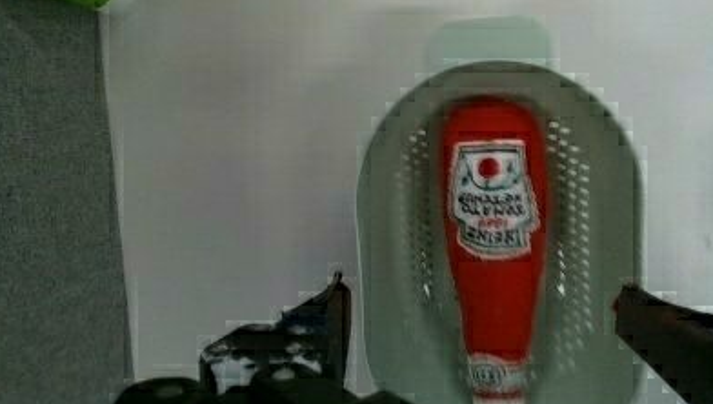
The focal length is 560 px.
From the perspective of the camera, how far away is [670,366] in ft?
0.454

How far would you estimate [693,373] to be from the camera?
129mm

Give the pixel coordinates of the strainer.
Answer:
(388, 259)

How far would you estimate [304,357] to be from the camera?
0.110 m

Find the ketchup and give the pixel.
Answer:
(493, 213)

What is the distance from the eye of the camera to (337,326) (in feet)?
0.424

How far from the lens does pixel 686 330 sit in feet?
0.433

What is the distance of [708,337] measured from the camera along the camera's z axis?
0.124m

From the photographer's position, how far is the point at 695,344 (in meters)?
0.128
